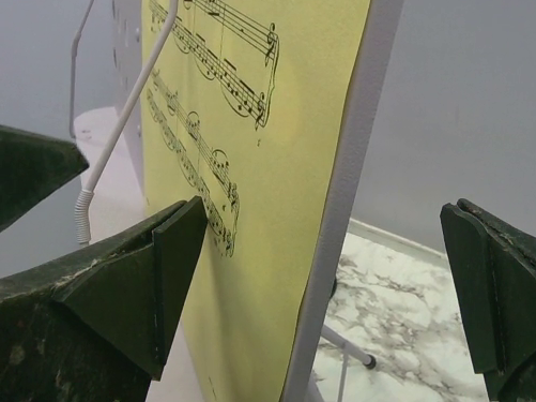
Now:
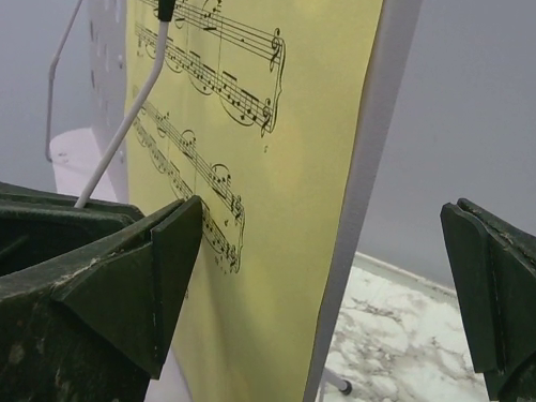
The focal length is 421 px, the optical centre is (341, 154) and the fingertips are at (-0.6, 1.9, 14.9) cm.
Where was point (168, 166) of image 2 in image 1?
[177, 144]
